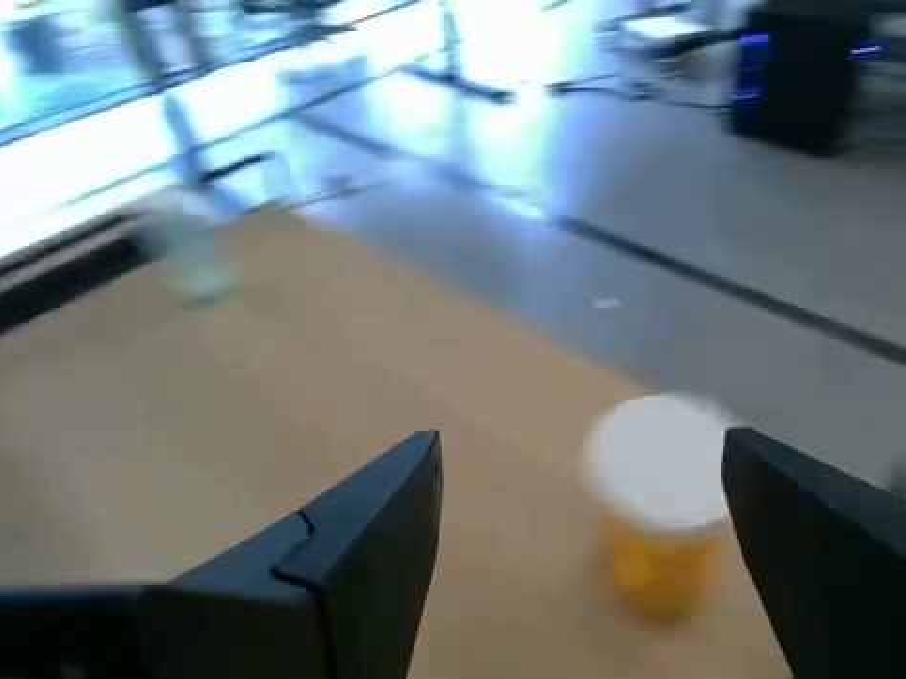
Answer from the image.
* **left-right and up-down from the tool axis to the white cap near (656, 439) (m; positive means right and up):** (+0.03, -0.04)
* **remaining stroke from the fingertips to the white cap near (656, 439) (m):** 0.08
